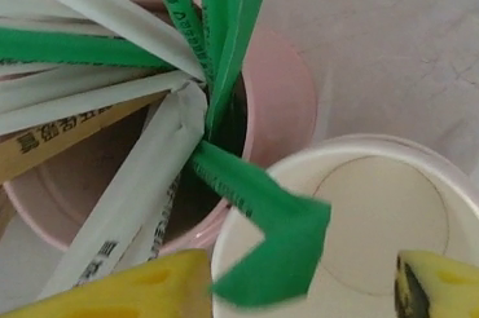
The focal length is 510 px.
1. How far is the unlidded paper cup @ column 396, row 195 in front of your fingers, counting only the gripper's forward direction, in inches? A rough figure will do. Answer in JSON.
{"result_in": 4}
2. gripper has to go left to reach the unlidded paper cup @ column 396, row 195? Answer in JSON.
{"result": false}
